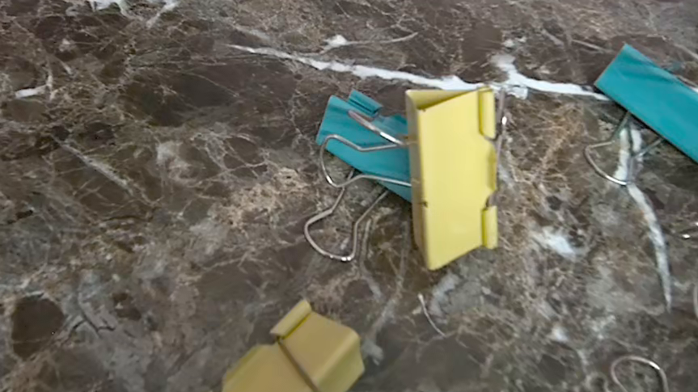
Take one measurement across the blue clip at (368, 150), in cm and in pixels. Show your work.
Actual span ~ 2.3 cm
Opposite edges: (357, 170), (388, 116)
Span in pixels = sqrt((388 - 357)**2 + (170 - 116)**2) = 62 px
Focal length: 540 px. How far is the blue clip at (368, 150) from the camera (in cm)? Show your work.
Distance = focal length * actual span / span in pixels = 540 * 2.3 / 62 = 20.0 cm
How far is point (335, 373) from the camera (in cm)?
14.9
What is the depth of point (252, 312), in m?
0.173
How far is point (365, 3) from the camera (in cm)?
25.8
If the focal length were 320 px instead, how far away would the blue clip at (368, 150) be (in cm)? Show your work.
Distance = focal length * actual span / span in pixels = 320 * 2.3 / 62 = 11.9 cm
